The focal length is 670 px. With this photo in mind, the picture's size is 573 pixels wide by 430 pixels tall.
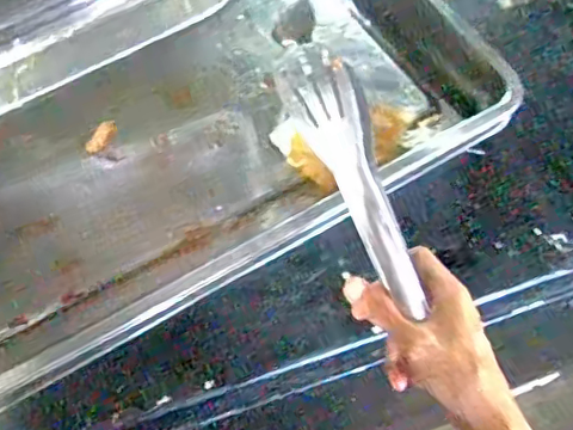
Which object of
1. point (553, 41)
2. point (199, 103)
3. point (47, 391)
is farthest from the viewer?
point (553, 41)

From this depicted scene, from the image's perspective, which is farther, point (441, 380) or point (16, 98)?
point (16, 98)

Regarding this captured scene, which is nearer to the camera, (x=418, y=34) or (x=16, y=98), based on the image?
(x=16, y=98)

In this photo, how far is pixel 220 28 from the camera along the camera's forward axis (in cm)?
66.7

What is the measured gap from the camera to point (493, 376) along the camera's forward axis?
0.406 metres

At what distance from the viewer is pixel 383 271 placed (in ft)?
1.434

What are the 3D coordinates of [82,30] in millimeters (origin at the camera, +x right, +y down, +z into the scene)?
(-170, -154, 558)

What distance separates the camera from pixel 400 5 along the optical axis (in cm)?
66.0

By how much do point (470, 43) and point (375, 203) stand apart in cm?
26.5

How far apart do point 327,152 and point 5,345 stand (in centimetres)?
30.8

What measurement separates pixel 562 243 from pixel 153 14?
1.353ft

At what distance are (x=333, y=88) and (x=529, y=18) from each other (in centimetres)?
44.1

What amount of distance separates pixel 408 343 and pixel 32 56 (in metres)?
0.379

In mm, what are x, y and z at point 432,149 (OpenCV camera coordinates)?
(138, -62, 643)

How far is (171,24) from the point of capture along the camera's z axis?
576mm

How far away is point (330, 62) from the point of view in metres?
0.415

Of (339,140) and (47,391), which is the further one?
(47,391)

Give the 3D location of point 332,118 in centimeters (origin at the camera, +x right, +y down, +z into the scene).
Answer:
(2.8, -5.9, 41.8)

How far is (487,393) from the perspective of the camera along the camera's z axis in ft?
1.308

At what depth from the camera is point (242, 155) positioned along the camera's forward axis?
60.0 cm

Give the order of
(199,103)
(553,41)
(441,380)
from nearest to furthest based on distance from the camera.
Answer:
(441,380) → (199,103) → (553,41)

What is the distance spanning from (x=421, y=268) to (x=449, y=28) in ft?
0.921

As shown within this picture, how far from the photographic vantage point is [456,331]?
0.416 m
